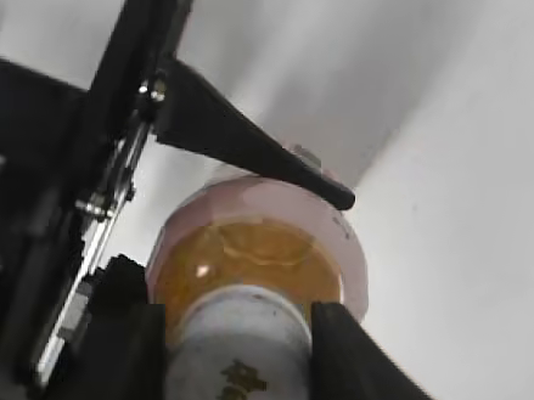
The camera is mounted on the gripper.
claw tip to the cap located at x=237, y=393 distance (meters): 0.017
